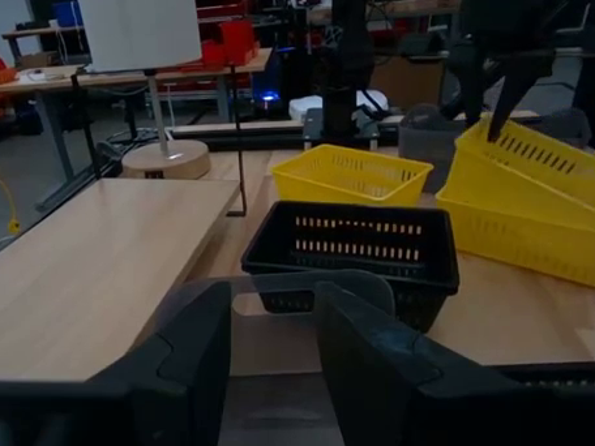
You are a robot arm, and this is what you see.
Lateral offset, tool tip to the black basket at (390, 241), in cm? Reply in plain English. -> The side-to-side move that centers the gripper on the black basket at (390, 241) is 12.8cm to the right.
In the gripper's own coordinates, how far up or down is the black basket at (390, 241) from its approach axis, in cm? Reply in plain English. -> The up/down move of the end effector in its own frame that lines it up with the black basket at (390, 241) is 8.9cm down.
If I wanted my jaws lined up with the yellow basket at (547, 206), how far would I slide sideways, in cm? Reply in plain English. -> The side-to-side move that centers the gripper on the yellow basket at (547, 206) is 24.6cm to the right.
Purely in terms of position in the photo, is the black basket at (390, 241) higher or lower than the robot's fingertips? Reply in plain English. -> The black basket at (390, 241) is higher in the photo.
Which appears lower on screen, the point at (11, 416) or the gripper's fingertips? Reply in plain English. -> The point at (11, 416) is lower in the image.
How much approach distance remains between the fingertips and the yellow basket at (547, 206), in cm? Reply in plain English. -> Projected onto the approach axis, the distance from the fingertips to the yellow basket at (547, 206) comes to 24.3cm.
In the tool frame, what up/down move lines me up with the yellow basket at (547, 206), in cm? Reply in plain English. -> The gripper's vertical error to the yellow basket at (547, 206), expressed in its own frame, is 4.6cm down.
